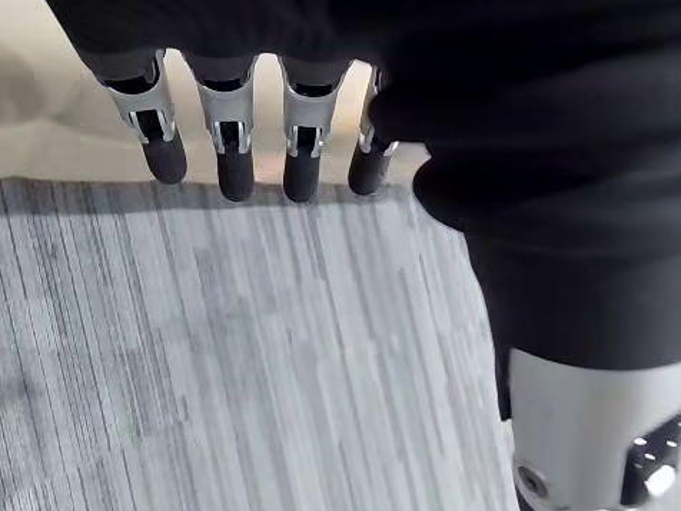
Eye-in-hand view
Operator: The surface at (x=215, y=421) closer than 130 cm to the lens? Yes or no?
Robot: yes
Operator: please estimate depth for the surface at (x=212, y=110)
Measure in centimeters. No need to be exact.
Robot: 14 cm
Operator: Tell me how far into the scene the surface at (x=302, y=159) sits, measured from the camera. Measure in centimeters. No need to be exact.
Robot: 17 cm
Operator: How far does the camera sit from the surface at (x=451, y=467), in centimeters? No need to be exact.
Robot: 133 cm
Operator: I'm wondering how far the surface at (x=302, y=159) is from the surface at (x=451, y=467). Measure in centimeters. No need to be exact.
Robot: 139 cm
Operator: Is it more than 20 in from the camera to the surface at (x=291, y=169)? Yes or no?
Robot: no
